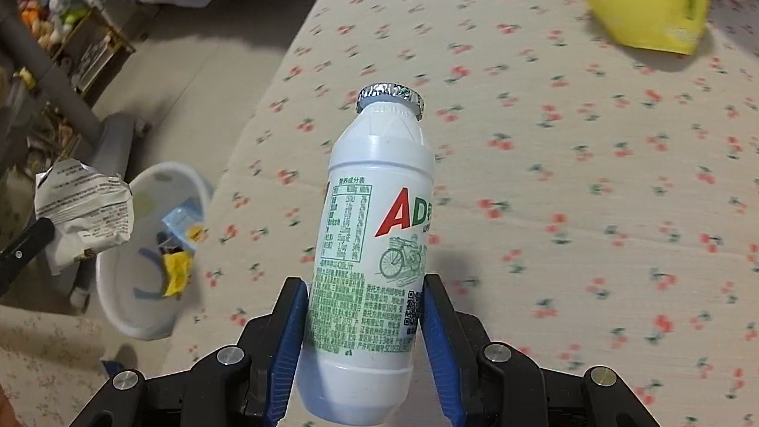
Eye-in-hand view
**Toward which side of the frame must the white plastic drink bottle be moved to get to the yellow paper carton located at <649, 4>? Say left or right.**
right

**how far and which way, in camera directions (left/right, up/down, forward/back), is the wrapper located at <86, 209> from the white plastic drink bottle located at <373, 245>? Use meters. Count right and down and forward as positive.**
(-0.202, -0.004, 0.101)

**Answer farther or closer: relative to the camera, which way must the white plastic drink bottle move to reach the yellow paper carton located at <649, 4>?**
farther

**Is the white plastic drink bottle less wide than 0.01 meters? Reply YES or NO.**
NO

**As seen in the frame, should the white plastic drink bottle be carried up or down to reach the yellow paper carton located at <649, 4>?**
up

